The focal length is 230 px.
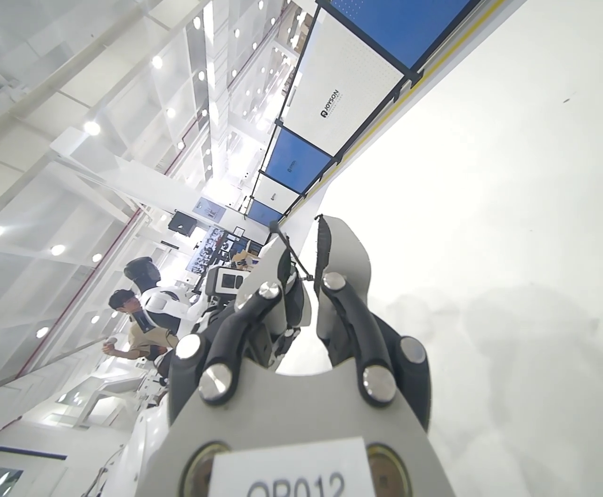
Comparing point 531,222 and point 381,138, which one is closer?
point 531,222

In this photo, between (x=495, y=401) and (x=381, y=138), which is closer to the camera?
(x=495, y=401)

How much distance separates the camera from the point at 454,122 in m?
0.28

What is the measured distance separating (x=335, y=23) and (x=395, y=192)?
2350 mm

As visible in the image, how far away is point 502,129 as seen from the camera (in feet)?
0.70

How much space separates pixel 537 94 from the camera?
0.644 ft

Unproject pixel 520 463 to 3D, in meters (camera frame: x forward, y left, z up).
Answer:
(0.109, -0.113, -0.119)

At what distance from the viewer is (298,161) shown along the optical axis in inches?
137.14

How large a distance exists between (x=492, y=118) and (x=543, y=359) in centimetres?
23.8

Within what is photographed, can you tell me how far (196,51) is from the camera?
5.42 meters

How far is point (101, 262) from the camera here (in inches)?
216.19

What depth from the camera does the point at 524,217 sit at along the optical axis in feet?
0.54

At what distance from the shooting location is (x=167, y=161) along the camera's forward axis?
6.08 m

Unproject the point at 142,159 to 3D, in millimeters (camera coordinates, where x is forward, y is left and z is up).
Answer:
(5657, 4393, 2101)

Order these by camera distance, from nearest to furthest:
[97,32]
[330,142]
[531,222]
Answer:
1. [531,222]
2. [330,142]
3. [97,32]

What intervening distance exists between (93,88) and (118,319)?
18.254ft

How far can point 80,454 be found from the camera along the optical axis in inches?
155.55

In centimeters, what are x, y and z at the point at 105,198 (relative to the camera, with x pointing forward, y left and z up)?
(530.5, 508.6, 99.1)

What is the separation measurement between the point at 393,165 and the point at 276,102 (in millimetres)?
7247

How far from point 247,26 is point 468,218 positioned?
8.31m

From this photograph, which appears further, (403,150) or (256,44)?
(256,44)

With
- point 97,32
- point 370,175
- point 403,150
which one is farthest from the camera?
point 97,32

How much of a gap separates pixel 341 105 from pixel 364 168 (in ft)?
7.90
